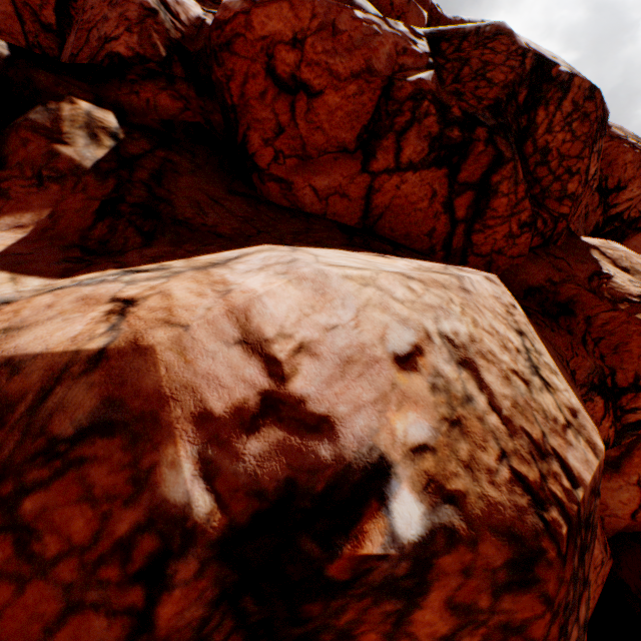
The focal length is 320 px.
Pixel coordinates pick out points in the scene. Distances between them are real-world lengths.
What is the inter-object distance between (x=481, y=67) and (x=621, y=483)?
1904 centimetres

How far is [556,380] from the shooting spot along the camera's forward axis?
530cm

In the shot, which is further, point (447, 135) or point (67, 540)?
point (447, 135)

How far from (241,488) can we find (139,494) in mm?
770

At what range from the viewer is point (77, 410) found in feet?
9.16

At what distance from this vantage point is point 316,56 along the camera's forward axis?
929cm

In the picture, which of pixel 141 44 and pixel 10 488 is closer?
pixel 10 488

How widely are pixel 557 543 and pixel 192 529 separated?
3404mm

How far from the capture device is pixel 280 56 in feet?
30.2

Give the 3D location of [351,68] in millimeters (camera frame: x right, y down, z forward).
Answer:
(925, -7626, 9703)

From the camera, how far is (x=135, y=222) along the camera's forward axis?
23.5 feet

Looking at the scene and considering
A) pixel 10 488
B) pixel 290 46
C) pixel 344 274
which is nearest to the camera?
pixel 10 488

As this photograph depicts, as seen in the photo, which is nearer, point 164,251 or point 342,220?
point 164,251

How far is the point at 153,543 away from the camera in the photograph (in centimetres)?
235

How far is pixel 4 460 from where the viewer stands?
2.69m

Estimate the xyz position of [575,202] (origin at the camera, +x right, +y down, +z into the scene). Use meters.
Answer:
(10.18, -4.70, 12.80)

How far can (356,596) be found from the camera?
2.78 metres

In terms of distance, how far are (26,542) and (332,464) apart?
2384mm

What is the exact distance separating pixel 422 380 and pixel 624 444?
681 inches

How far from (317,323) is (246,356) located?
1.05 meters

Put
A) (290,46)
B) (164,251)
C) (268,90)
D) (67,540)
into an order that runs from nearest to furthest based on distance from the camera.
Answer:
(67,540) < (164,251) < (290,46) < (268,90)

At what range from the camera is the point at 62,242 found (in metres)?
6.59

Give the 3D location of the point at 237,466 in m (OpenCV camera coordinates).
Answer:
(-0.71, 1.25, 2.74)
